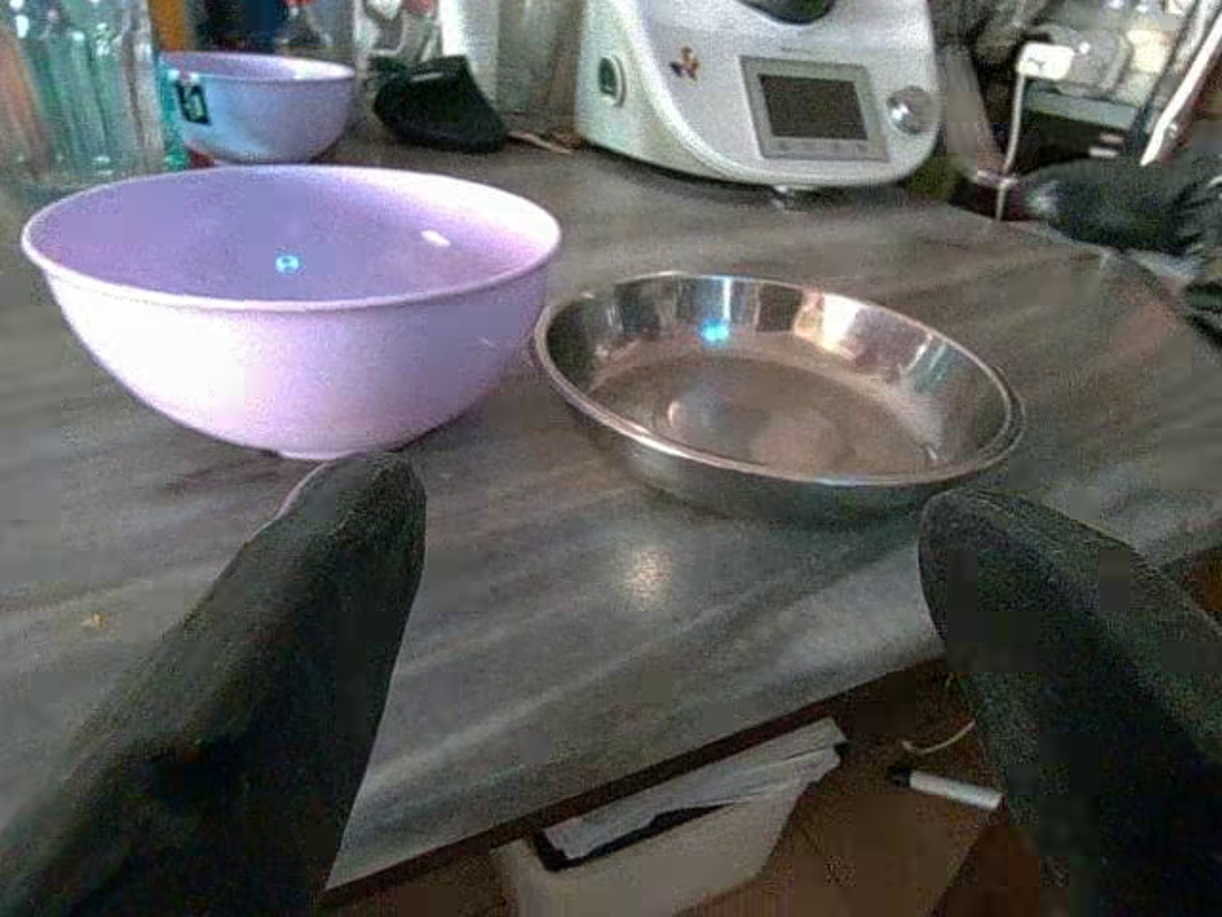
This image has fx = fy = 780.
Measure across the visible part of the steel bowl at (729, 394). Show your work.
Physical size: about 14.8 cm
Edges: (548, 378), (1021, 421)
Size in pixels = sqrt((1021 - 548)^2 + (421 - 378)^2) = 475 px
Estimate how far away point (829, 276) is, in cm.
44.7
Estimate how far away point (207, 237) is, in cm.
25.3
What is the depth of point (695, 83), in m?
0.555
